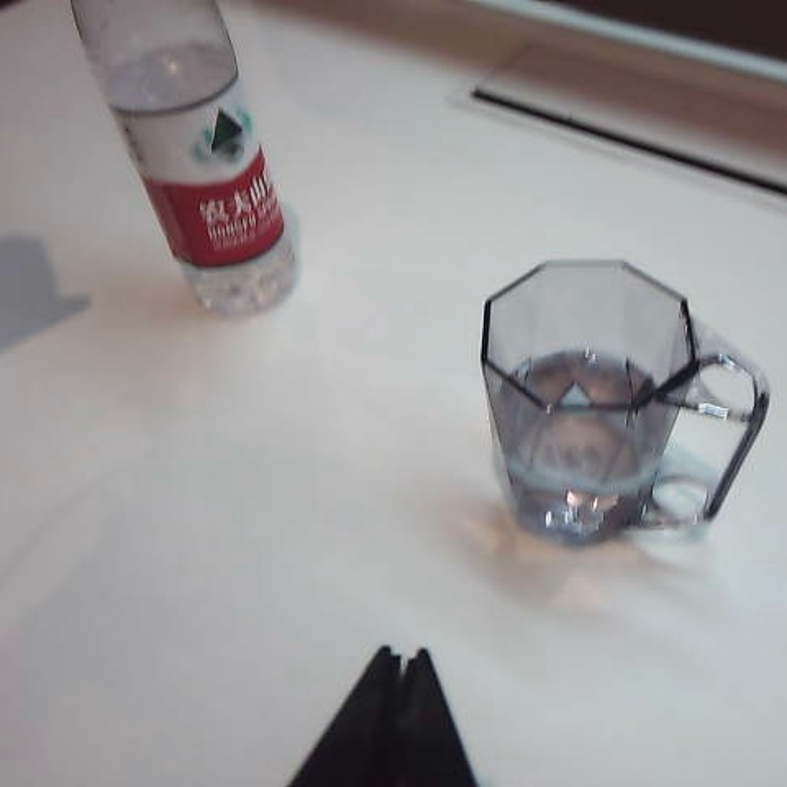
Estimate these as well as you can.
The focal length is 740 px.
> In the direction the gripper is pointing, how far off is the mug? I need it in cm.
22.4
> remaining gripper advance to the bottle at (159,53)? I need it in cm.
29.8
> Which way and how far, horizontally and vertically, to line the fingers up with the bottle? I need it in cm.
13.9 left, 3.6 up
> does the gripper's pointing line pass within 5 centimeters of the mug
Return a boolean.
false
